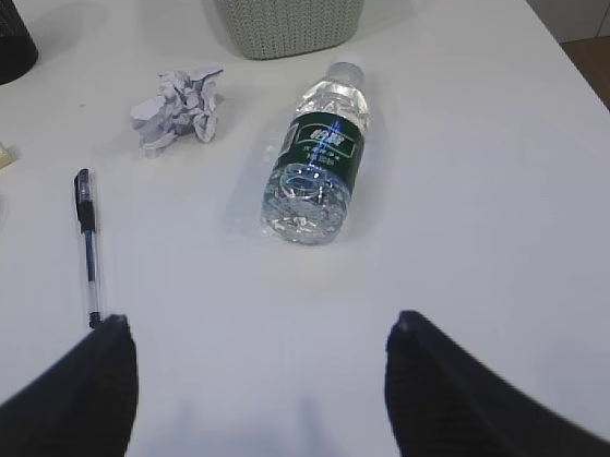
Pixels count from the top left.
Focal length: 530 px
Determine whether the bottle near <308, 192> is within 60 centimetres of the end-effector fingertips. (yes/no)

yes

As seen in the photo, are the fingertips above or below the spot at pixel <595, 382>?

The fingertips appear above the spot at pixel <595, 382> in the photo.

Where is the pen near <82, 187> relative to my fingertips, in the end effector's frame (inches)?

In the end effector's own frame, reaching the pen near <82, 187> takes a move of 5.6 inches to the left, 3.6 inches down and 12.7 inches forward.

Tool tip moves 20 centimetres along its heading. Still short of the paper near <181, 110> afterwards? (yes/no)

yes

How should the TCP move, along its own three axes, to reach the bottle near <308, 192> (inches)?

Move 1.5 inches to the right, 2.4 inches down and 9.2 inches forward.

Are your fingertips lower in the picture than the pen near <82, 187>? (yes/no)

Yes.

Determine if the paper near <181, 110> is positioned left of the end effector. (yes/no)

yes

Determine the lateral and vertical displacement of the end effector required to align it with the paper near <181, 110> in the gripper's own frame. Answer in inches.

Aligning the claw with the paper near <181, 110> in the gripper's frame takes 2.3 inches to the left and 1.3 inches down.

